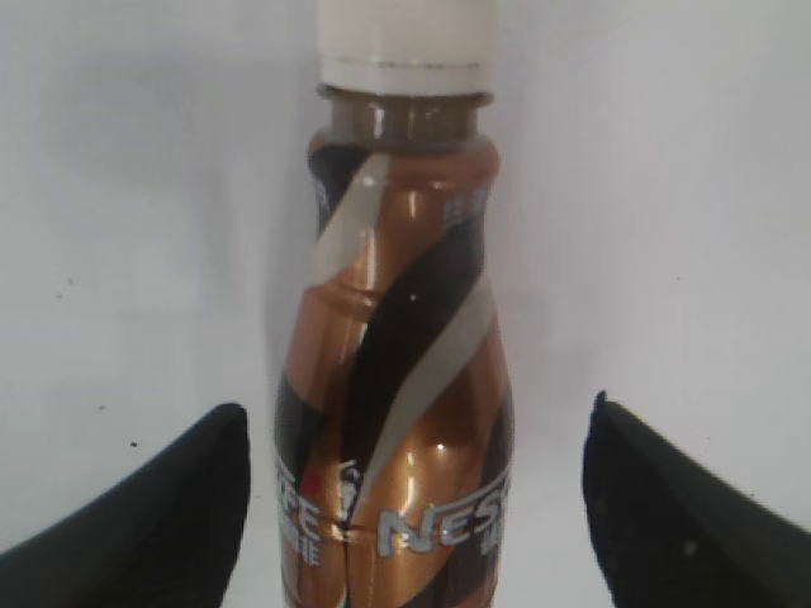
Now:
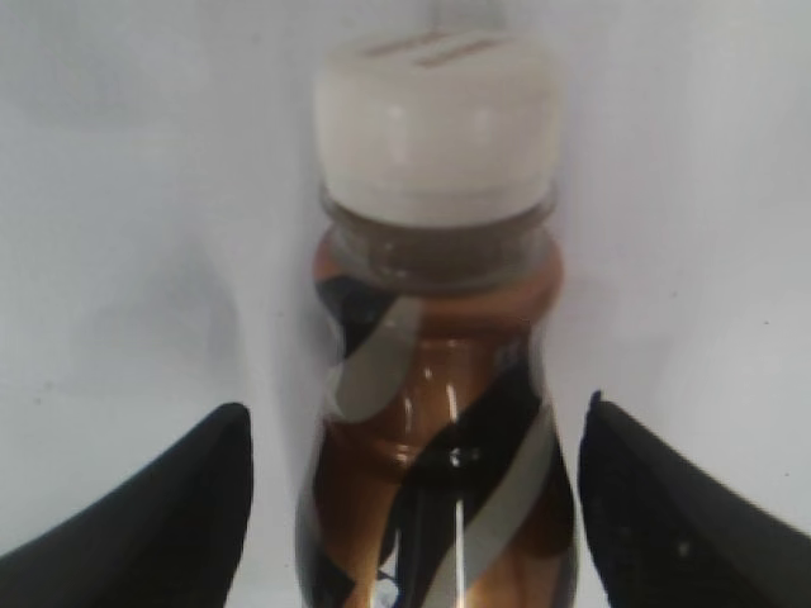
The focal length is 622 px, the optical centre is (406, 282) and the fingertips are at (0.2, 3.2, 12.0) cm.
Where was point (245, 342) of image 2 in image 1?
[243, 255]
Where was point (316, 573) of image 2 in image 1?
[298, 423]
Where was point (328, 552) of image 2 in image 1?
[305, 400]
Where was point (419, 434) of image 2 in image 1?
[382, 280]
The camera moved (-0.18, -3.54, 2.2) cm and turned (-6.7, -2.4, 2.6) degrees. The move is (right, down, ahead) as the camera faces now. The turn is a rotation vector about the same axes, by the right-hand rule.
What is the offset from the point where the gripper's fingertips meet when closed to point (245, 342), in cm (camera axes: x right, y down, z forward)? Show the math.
Match in image 1: (243, 255)
Lens distortion: small
Corrected for the turn = (243, 255) rotated by (6.7, 2.4, -2.6) degrees = (266, 189)
Parallax in y = 189 - 342 = -153 px
Pixels from centre = 189 - 282 = -93 px
Depth = (focal length * move down - pixels from centre * move ahead) / parallax = (622 * (-3.54) - (-93) * 2.2) / (-153) = (-2201.88 - (-204.6)) / (-153) = -1997.28 / (-153) = 13.1 cm
Right of the camera = (x - centre x) * depth / focal length = (245 - 406) * 13.1 / 622 = -3.4 cm
Down from the camera = (y - centre y) * depth / focal length = (342 - 282) * 13.1 / 622 = 1.3 cm
Offset = (right, down, depth) - fingertips = (-3.4, 1.3, 13.1) - (0.2, 3.2, 12.0) = (-3.6, -1.9, 1.1) cm
Between the fingers? no
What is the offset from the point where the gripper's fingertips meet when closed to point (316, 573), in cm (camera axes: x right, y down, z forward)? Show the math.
Match in image 1: (298, 423)
Lens distortion: small
Corrected for the turn = (298, 423) rotated by (6.7, 2.4, -2.6) degrees = (331, 352)
Parallax in y = 352 - 573 = -221 px
Pixels from centre = 352 - 282 = 70 px
Depth = (focal length * move down - pixels from centre * move ahead) / parallax = (622 * (-3.54) - 70 * 2.2) / (-221) = (-2201.88 - 154) / (-221) = -2355.88 / (-221) = 10.7 cm
Right of the camera = (x - centre x) * depth / focal length = (316 - 406) * 10.7 / 622 = -1.5 cm
Down from the camera = (y - centre y) * depth / focal length = (573 - 282) * 10.7 / 622 = 5.0 cm
Offset = (right, down, depth) - fingertips = (-1.5, 5.0, 10.7) - (0.2, 3.2, 12.0) = (-1.7, 1.8, -1.3) cm
Between the fingers? maybe
